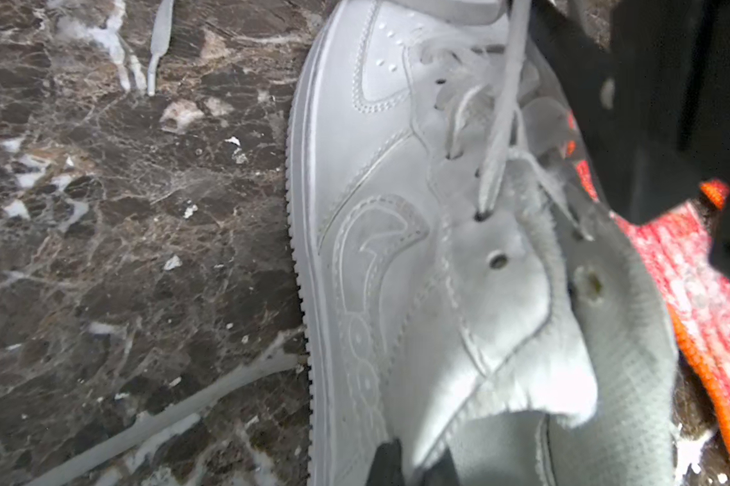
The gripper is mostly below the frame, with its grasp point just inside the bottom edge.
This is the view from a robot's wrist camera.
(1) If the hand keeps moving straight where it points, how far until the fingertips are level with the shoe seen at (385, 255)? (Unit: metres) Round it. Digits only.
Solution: 0.04
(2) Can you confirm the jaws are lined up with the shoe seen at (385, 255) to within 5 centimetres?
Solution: Yes
